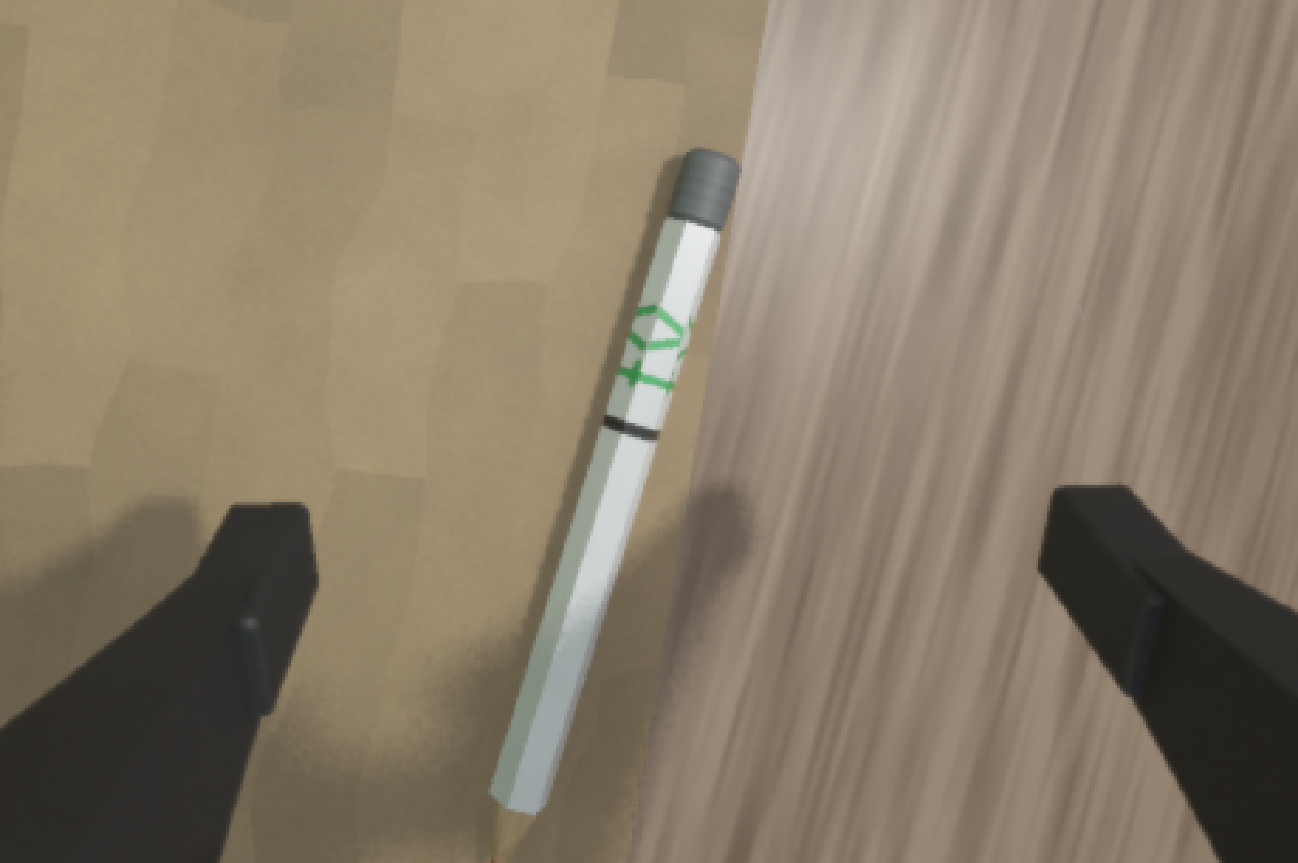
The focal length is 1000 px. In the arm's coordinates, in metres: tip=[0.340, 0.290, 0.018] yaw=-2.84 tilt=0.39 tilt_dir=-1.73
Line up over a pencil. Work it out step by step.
Pencil: at (610, 497)
Where the gripper would land: (607, 469)
Offset right in the image ≈ 0.000 m
Offset up in the image ≈ -0.004 m
Image right, in the arm's axes = (cos(yaw), sin(yaw)) = (cos(-2.84), sin(-2.84)) = (-0.955, -0.297)
Image up, in the arm's axes = (-sin(yaw), cos(yaw)) = (0.297, -0.955)
Move = offset right · image right + offset up · image up = 0.000 · (-0.955, -0.297) + (-0.004) · (0.297, -0.955) = (-0.001, 0.004) m
Goal = tip + move = (0.340, 0.290) + (-0.001, 0.004) = (0.339, 0.294) m
Length of the move = √((-0.001)² + 0.004²) = 0.004 m
Lined up already (within 0.02 m)? 0.004 < 0.02, so yes
